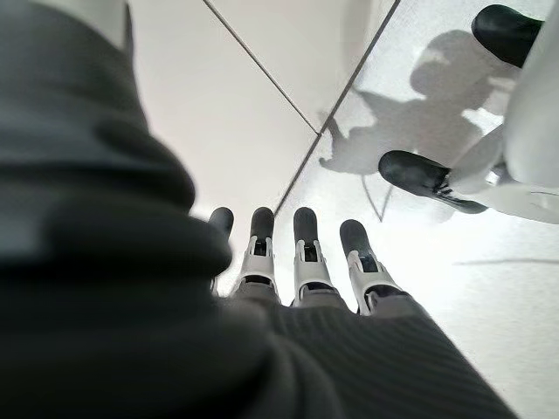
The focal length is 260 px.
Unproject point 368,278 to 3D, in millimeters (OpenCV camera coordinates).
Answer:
(38, 24, 91)

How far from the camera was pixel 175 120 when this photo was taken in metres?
0.22

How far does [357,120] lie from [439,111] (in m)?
0.14

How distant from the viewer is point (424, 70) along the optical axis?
47.2 centimetres

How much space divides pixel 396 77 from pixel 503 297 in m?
0.42

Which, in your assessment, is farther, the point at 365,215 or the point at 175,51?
the point at 365,215

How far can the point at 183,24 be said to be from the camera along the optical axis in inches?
7.09

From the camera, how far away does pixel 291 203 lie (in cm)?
56.4

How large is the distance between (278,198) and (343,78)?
0.25m

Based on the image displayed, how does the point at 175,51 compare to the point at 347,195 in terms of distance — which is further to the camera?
the point at 347,195

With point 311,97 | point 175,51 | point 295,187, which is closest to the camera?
point 175,51

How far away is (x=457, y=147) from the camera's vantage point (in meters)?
0.46

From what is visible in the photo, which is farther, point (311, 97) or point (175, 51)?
point (311, 97)

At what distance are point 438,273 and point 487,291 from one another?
0.244 ft

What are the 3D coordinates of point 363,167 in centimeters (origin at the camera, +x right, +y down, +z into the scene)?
(20.9, -8.8, 51.6)

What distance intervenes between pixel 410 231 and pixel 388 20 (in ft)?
1.32

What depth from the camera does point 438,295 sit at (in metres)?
0.47

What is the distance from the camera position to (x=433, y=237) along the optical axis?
472mm

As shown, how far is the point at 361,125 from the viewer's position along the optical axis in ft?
1.69

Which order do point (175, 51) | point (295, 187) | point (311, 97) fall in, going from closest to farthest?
point (175, 51) → point (311, 97) → point (295, 187)

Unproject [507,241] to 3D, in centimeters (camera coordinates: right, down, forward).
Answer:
(41.1, 5.0, 42.4)

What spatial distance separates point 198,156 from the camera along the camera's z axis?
0.26 meters

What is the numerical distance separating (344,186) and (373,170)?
0.06 m
